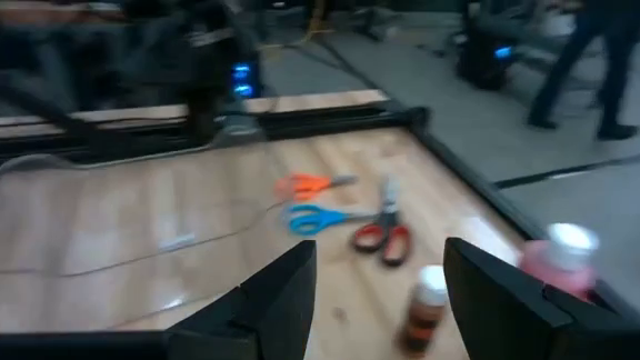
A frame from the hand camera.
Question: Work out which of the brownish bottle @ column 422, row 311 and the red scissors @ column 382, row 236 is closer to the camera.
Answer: the brownish bottle

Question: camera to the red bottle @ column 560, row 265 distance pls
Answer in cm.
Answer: 25.3 cm

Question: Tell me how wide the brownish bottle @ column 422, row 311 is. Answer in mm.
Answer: 30 mm

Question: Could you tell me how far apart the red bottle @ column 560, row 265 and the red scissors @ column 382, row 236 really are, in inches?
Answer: 9.2 in

